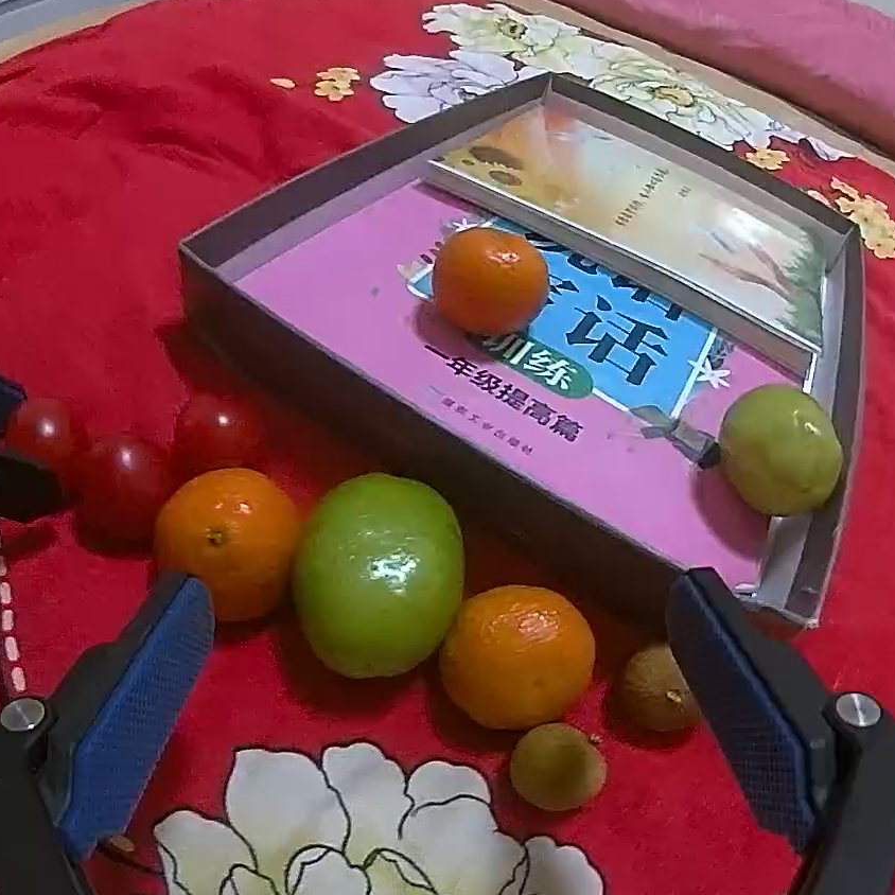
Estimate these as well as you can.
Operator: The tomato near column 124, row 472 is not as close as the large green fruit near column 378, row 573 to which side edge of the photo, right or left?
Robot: right
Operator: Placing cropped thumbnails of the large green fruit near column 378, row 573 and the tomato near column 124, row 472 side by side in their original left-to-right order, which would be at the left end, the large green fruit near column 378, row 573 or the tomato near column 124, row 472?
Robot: the tomato
